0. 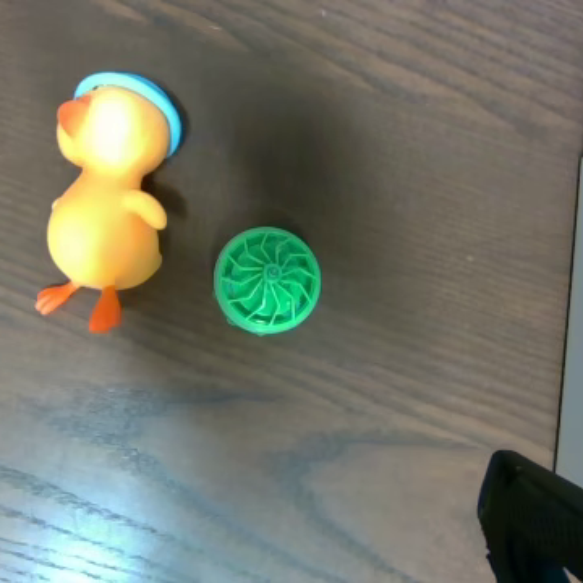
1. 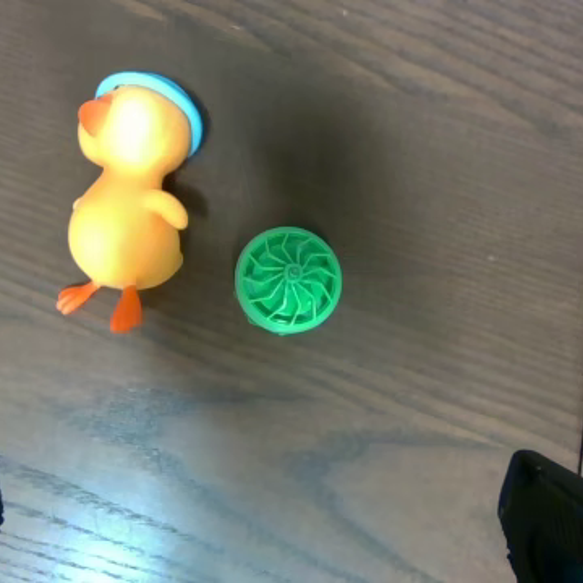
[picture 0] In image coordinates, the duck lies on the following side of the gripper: left.
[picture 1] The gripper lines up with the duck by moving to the left.
